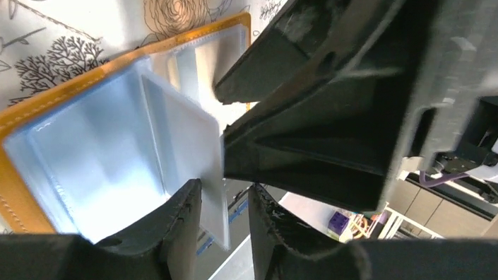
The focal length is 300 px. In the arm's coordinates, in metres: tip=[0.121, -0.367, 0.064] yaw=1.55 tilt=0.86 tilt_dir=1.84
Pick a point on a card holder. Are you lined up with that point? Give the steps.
Card holder: at (79, 158)
Where the gripper would land, going straight down: (175, 154)
Error right in the image ≈ -0.043 m
Error up in the image ≈ 0.014 m
Image right, in the arm's axes = (cos(yaw), sin(yaw)) = (cos(1.55), sin(1.55)) = (0.021, 1.000)
Image up, in the arm's axes = (-sin(yaw), cos(yaw)) = (-1.000, 0.021)
Move = error right × image right + error up × image up = -0.043 × (0.021, 1.000) + 0.014 × (-1.000, 0.021) = (-0.015, -0.043) m
Target = tip + move = (0.121, -0.367) + (-0.015, -0.043) = (0.106, -0.410) m
Length of the move = √((-0.015)² + (-0.043)²) = 0.046 m
Lined up (within 0.02 m)? 0.046 ≥ 0.02, so no
